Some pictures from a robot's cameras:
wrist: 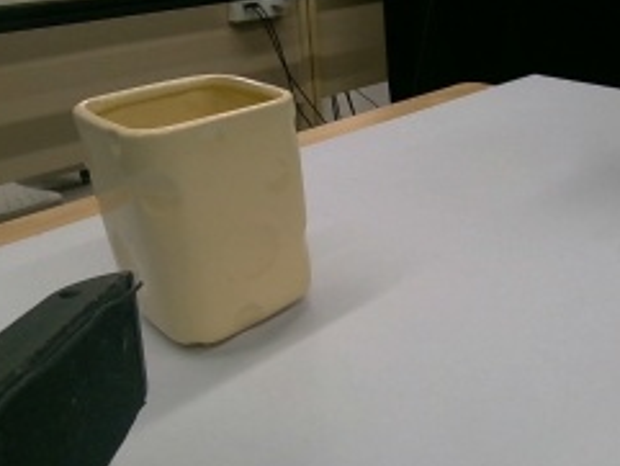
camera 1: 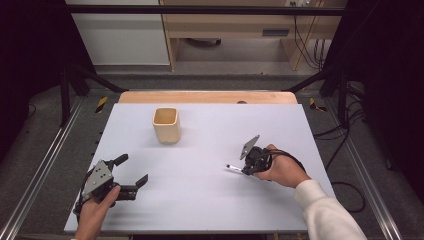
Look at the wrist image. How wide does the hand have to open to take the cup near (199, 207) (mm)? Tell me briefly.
About 95 millimeters.

